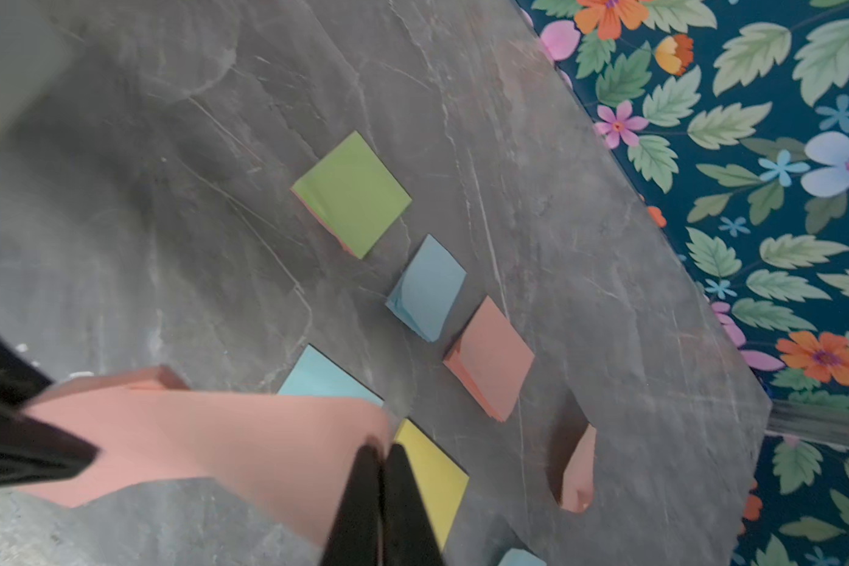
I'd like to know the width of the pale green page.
7.6 centimetres.
